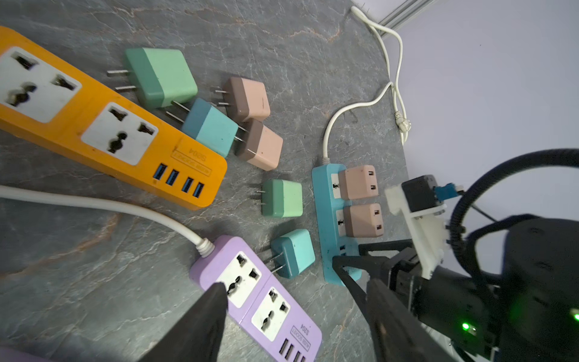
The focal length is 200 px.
sideways move to the plug at (359, 184): Right by 92 millimeters
forward distance from the jaw tips along the tool axis to the plug at (359, 184): 180 millimeters
Fingers up or down in cam image for the purple power strip at (294, 346): Down
remaining TCP advance to the orange power strip at (61, 109): 75 millimeters
